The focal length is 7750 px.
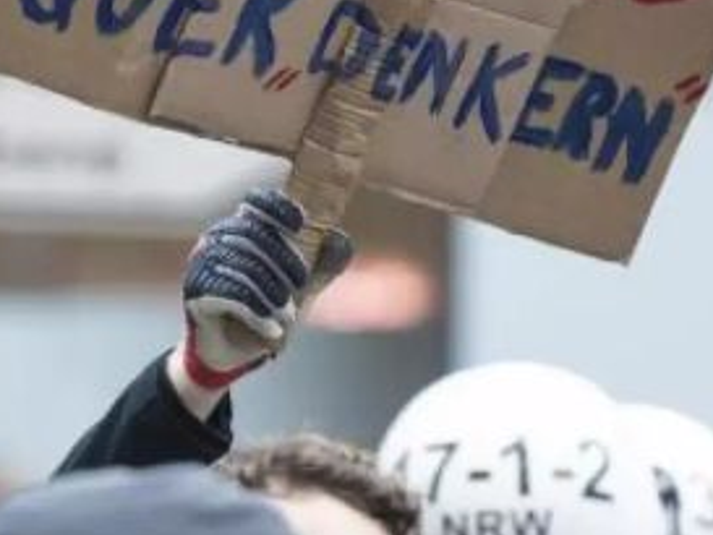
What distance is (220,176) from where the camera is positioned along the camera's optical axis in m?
12.8

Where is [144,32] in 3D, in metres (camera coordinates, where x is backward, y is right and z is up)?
(-7.88, -0.22, 0.24)

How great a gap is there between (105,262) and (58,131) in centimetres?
999

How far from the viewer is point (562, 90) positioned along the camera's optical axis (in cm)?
802

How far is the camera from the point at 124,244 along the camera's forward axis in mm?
22767

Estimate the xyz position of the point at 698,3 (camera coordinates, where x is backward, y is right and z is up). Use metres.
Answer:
(-7.98, 0.35, 0.27)

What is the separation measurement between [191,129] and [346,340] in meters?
13.6

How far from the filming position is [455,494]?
27.6 feet

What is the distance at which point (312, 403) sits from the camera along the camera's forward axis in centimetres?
2126

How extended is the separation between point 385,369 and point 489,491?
42.7ft

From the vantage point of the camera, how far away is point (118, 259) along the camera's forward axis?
74.9ft

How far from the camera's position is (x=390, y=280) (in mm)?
21514

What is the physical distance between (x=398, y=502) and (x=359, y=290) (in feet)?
45.0

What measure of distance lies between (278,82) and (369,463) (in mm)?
406

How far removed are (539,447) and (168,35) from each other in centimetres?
86

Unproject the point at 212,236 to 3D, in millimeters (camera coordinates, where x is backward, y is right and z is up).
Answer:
(-7620, -141, 31)

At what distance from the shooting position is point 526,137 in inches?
316

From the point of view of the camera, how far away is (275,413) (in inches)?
834
